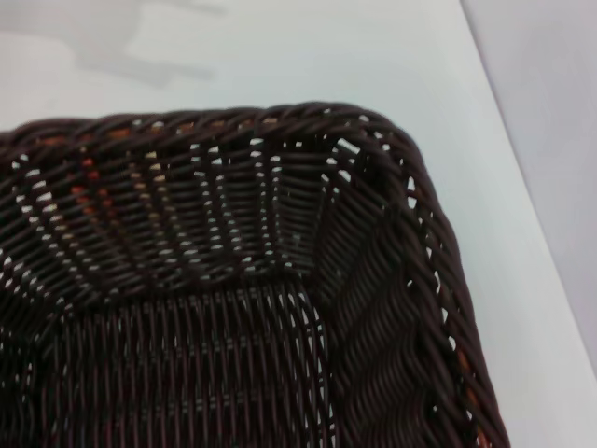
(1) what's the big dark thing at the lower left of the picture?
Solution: It's a dark brown woven basket.
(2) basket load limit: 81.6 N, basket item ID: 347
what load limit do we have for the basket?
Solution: The basket's load limit is 81.6 N.
(3) What is the true 3D distance from the basket located at x=281, y=281 to the surface at x=111, y=312? Answer in centimeters. Number only.
Solution: 10.4
(4) Depth reading at the basket located at x=281, y=281? Answer in centimeters. Number only.
Solution: 35.9
(5) What's the depth to the surface at x=385, y=107? Answer in centimeters. Number only.
Solution: 41.6
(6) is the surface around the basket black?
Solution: no, it's white
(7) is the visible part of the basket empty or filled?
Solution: looks empty
(8) From this vantage point, how far off is the surface at x=504, y=182? Answer in centimeters. Number only.
Solution: 39.1
